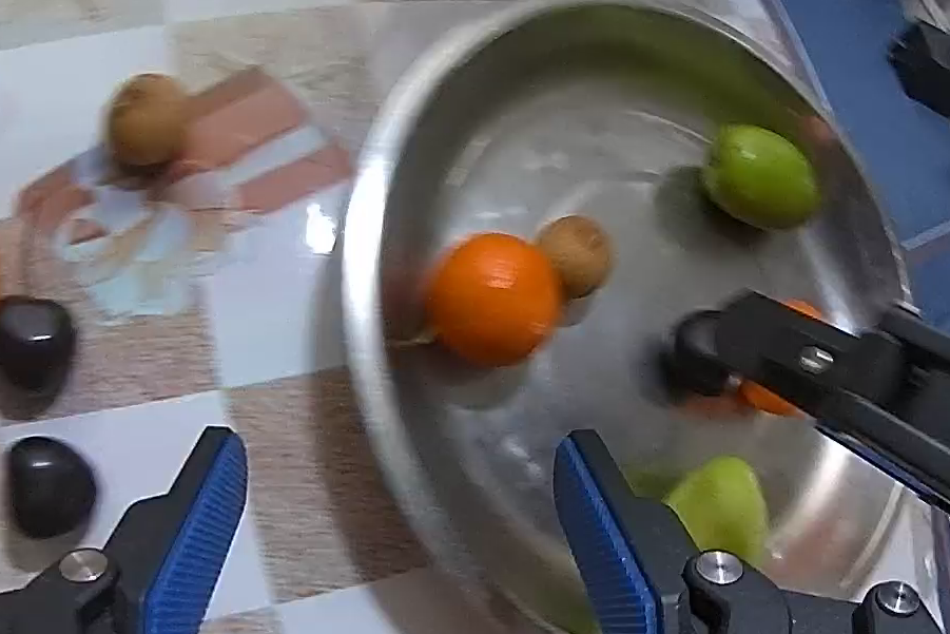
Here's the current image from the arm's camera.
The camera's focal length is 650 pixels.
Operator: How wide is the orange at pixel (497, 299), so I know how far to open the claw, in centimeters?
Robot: 3.6 centimeters
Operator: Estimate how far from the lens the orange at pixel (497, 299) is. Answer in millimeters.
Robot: 164 millimeters
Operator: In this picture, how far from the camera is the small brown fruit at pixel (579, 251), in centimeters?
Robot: 18.7 centimeters
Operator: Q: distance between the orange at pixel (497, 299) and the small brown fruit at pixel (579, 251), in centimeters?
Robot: 3.9 centimeters
